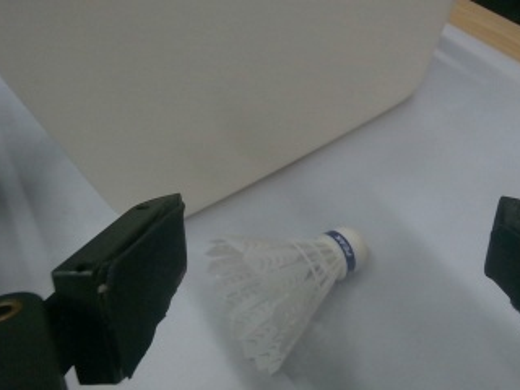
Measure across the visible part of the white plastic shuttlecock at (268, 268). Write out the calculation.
True size ≈ 4.9 cm
Edge pixels: (230, 238), (316, 307)
Size in pixels = √((316 - 230)² + (307 - 238)²) = 110 px
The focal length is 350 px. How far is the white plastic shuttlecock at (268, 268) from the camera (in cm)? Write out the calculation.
Depth = focal length · true size / size in pixels = 350 · 4.9 / 110 = 15.6 cm
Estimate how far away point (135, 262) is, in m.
0.065
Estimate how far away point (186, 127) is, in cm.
15.6
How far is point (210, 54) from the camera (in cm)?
13.4
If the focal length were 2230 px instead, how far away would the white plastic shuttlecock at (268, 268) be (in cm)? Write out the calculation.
Depth = focal length · true size / size in pixels = 2230 · 4.9 / 110 = 99.3 cm
